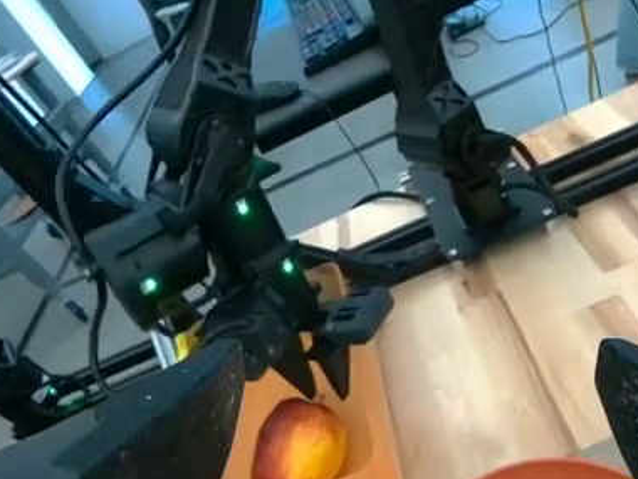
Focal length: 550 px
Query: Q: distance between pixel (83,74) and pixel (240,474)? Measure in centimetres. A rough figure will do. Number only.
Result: 512
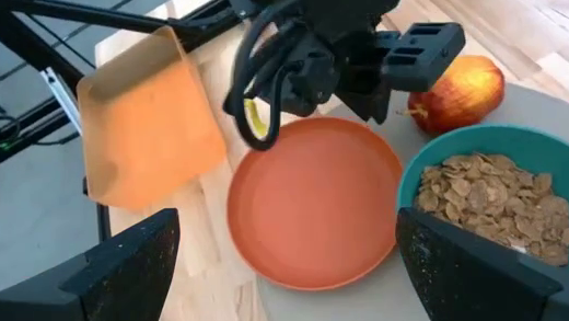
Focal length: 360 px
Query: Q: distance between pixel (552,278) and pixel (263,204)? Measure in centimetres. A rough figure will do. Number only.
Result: 36
